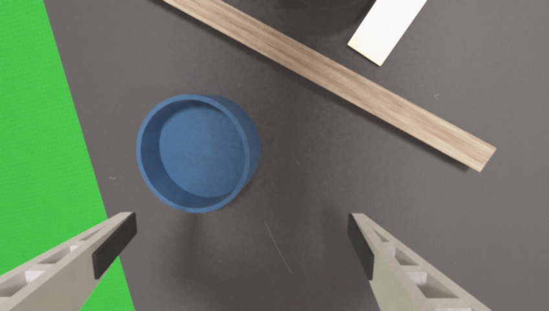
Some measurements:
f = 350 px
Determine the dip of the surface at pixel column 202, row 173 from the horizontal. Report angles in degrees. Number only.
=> 0
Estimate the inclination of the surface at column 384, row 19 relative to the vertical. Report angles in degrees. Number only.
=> 90
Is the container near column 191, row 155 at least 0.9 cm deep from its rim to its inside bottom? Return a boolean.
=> True
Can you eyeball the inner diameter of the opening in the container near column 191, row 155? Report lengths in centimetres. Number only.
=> 5.5
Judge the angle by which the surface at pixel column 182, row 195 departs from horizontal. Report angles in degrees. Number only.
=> 89
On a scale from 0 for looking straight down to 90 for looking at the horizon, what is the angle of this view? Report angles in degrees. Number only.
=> 14
